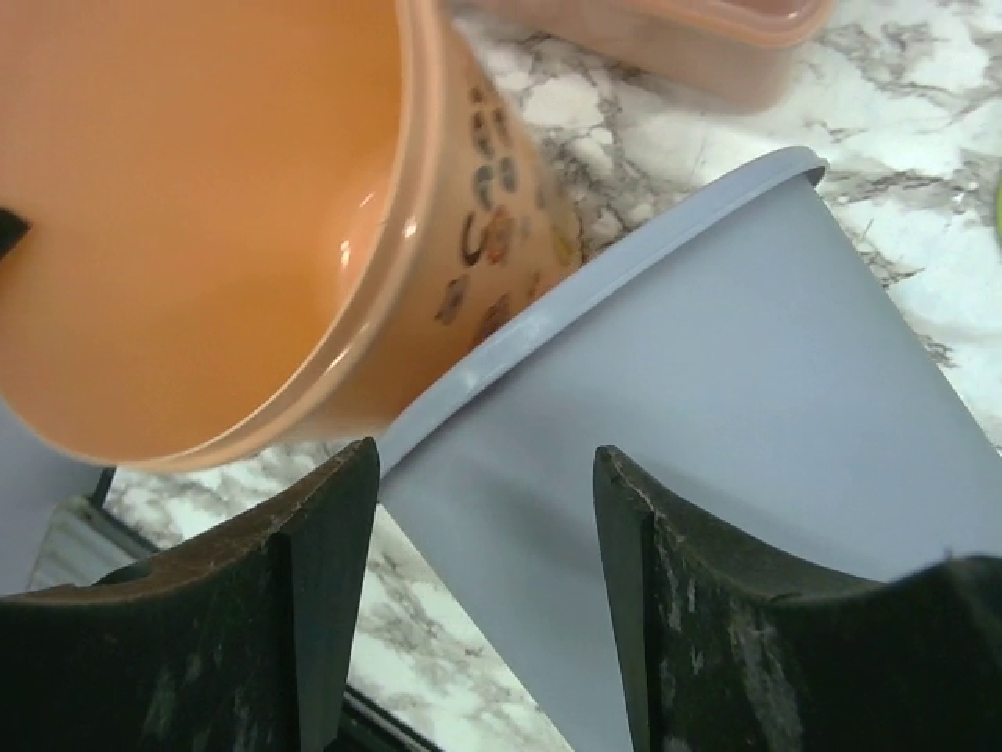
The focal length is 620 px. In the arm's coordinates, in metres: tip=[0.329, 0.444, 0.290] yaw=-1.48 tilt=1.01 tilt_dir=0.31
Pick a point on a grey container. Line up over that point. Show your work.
Grey container: at (731, 345)
Going straight down, the gripper lands at: (490, 460)
Offset right in the image ≈ 0.059 m
Offset up in the image ≈ 0.027 m
Image right, in the arm's axes = (cos(yaw), sin(yaw)) = (cos(-1.48), sin(-1.48)) = (0.091, -0.996)
Image up, in the arm's axes = (-sin(yaw), cos(yaw)) = (0.996, 0.091)
Move = offset right * image right + offset up * image up = 0.059 * (0.091, -0.996) + 0.027 * (0.996, 0.091) = (0.032, -0.056) m
Target = tip + move = (0.329, 0.444) + (0.032, -0.056) = (0.361, 0.388) m
Distance to move = sqrt(0.032^2 + (-0.056)^2) = 0.064 m
Lined up before the move (within 0.02 m)? 0.064 >= 0.02, so no
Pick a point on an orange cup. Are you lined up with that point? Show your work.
Orange cup: at (259, 238)
Going straight down, the gripper lands at: (490, 460)
Offset right in the image ≈ -0.199 m
Offset up in the image ≈ 0.128 m
Image right, in the arm's axes = (cos(yaw), sin(yaw)) = (cos(-1.48), sin(-1.48)) = (0.091, -0.996)
Image up, in the arm's axes = (-sin(yaw), cos(yaw)) = (0.996, 0.091)
Move = offset right * image right + offset up * image up = -0.199 * (0.091, -0.996) + 0.128 * (0.996, 0.091) = (0.109, 0.210) m
Target = tip + move = (0.329, 0.444) + (0.109, 0.210) = (0.438, 0.654) m
Distance to move = sqrt(0.109^2 + 0.210^2) = 0.237 m
Lined up (within 0.02 m)? 0.237 >= 0.02, so no
